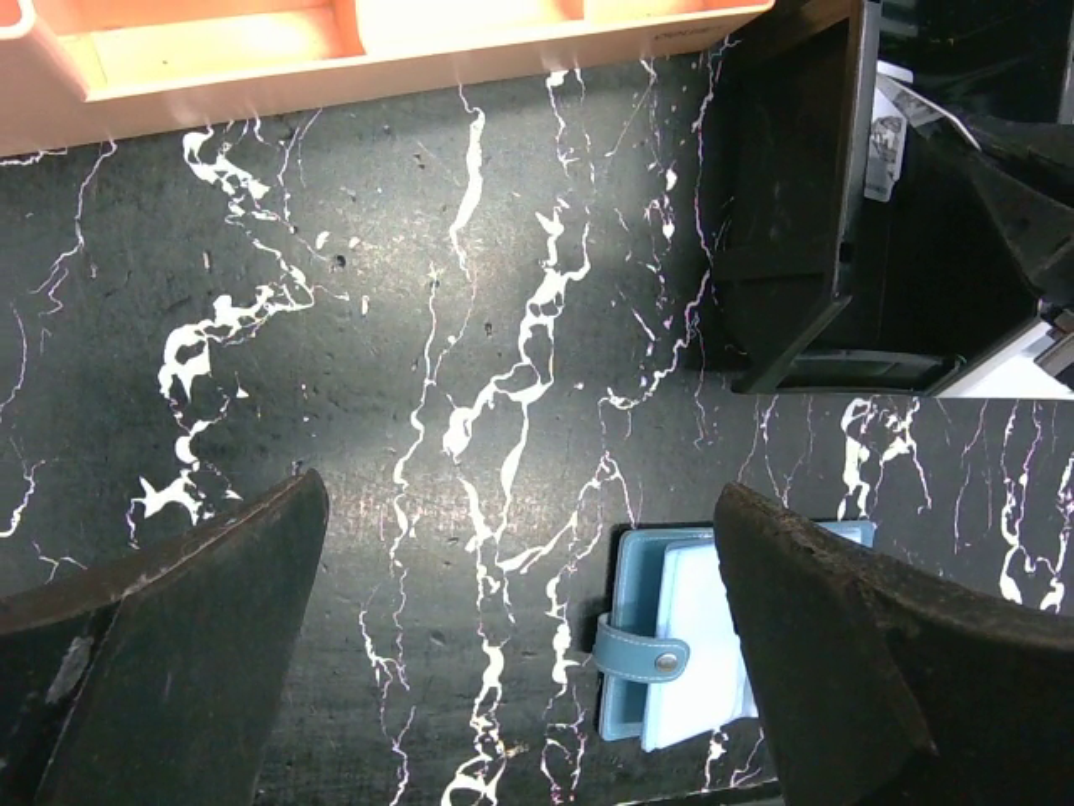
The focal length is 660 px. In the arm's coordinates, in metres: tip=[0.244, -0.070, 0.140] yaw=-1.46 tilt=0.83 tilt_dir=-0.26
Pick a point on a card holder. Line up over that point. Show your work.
Card holder: pixel (672, 647)
Going straight down, the gripper lands at: (407, 420)
Gap right in the picture ~ 0.108 m
Gap up in the picture ~ -0.101 m
Picture right, in the arm's axes = (cos(yaw), sin(yaw)) = (cos(-1.46), sin(-1.46)) = (0.111, -0.994)
Picture up, in the arm's axes = (-sin(yaw), cos(yaw)) = (0.994, 0.111)
Move = gap right * picture right + gap up * picture up = 0.108 * (0.111, -0.994) + (-0.101) * (0.994, 0.111) = (-0.088, -0.119) m
New position = tip + move = (0.244, -0.070) + (-0.088, -0.119) = (0.156, -0.189) m
Distance to move = sqrt((-0.088)**2 + (-0.119)**2) = 0.148 m
Lined up before moving (within 0.02 m)? 0.148 >= 0.02, so no
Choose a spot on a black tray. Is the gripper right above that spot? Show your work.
Black tray: pixel (789, 202)
Going straight down, the gripper lands at: (407, 420)
Gap right in the picture ~ 0.146 m
Gap up in the picture ~ 0.088 m
Picture right, in the arm's axes = (cos(yaw), sin(yaw)) = (cos(-1.46), sin(-1.46)) = (0.111, -0.994)
Picture up, in the arm's axes = (-sin(yaw), cos(yaw)) = (0.994, 0.111)
Move = gap right * picture right + gap up * picture up = 0.146 * (0.111, -0.994) + 0.088 * (0.994, 0.111) = (0.104, -0.135) m
New position = tip + move = (0.244, -0.070) + (0.104, -0.135) = (0.348, -0.205) m
Distance to move = sqrt(0.104**2 + (-0.135)**2) = 0.170 m
Lined up (within 0.02 m)? 0.170 >= 0.02, so no
